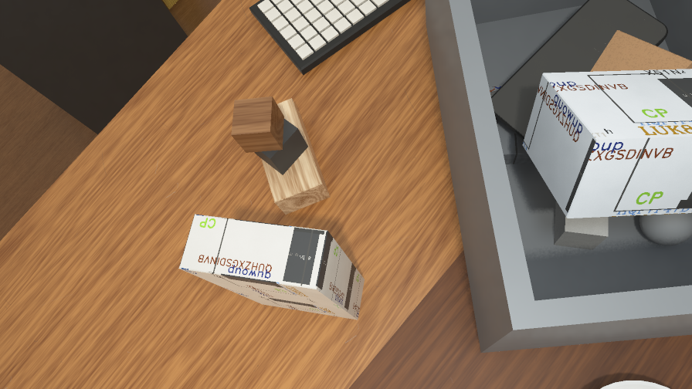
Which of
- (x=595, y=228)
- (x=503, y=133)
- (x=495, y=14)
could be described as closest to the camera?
(x=595, y=228)

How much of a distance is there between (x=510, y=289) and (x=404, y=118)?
0.327 meters

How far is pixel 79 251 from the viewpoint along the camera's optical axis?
0.571 meters

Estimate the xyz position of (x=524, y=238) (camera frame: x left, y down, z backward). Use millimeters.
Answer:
(-176, 43, -481)

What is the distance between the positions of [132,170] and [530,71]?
1.525ft

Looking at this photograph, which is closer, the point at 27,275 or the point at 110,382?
the point at 110,382

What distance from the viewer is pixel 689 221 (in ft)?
1.384

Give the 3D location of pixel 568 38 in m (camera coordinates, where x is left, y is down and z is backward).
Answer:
(-0.210, -0.147, -0.463)

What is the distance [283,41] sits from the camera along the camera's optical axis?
0.609 m

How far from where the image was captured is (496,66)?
0.554 metres

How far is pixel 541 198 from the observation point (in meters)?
0.492

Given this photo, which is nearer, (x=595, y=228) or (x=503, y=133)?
(x=595, y=228)

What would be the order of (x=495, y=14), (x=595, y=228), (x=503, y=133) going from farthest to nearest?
(x=495, y=14) → (x=503, y=133) → (x=595, y=228)

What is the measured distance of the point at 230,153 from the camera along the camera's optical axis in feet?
1.906

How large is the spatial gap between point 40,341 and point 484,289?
1.587 feet

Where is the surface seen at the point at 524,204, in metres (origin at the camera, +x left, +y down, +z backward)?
(-0.180, 0.010, -0.493)

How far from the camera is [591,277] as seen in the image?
1.500 ft

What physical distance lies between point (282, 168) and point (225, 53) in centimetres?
22.5

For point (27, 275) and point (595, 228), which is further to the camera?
point (27, 275)

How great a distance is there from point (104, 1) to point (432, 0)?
1251 millimetres

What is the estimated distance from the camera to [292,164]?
514 millimetres

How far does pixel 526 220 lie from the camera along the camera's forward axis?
48.7 cm

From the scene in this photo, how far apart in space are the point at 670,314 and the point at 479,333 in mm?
210
